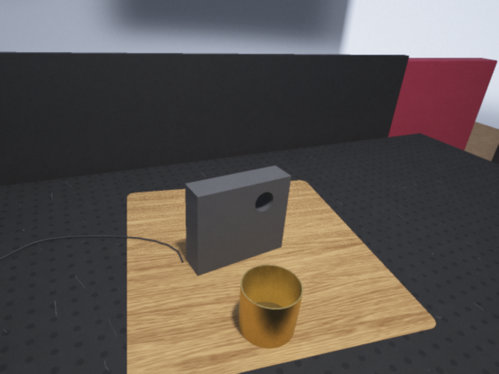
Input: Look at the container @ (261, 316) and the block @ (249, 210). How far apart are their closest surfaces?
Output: about 0.086 meters
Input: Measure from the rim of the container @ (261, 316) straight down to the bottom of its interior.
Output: about 0.062 meters
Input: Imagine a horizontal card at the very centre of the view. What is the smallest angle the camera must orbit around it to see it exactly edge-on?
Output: about 28 deg
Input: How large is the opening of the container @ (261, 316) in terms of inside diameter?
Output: about 0.072 meters
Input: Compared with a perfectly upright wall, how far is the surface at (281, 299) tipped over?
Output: about 2 deg
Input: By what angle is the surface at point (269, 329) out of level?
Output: about 88 deg
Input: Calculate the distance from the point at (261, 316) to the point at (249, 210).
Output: about 0.169 meters
